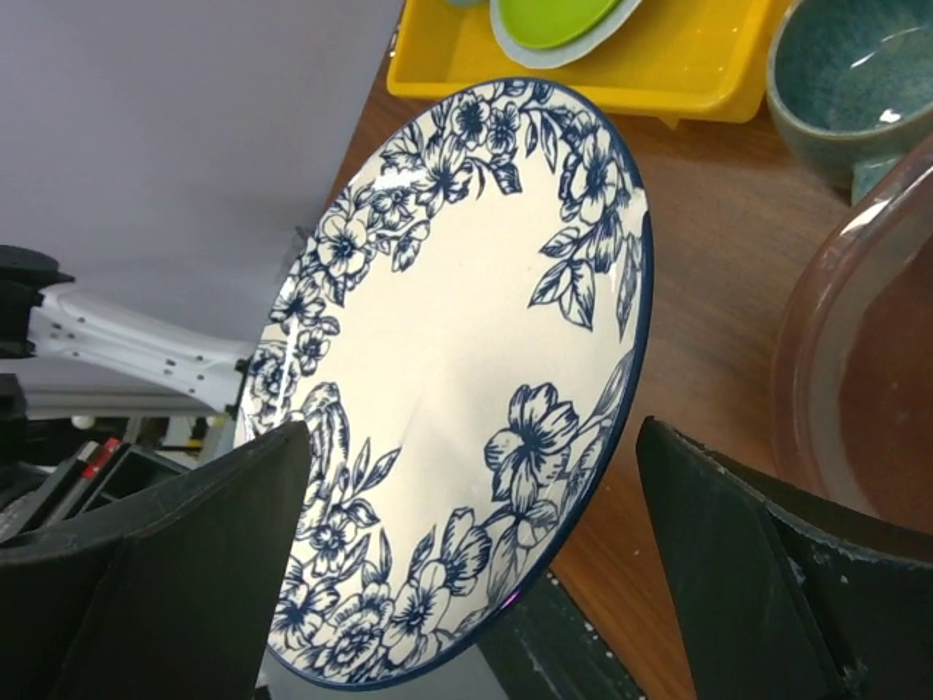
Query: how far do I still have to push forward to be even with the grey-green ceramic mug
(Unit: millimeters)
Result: 244
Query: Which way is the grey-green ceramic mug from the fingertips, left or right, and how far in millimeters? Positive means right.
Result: 206
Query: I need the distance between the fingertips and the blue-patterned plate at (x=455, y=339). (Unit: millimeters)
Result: 60
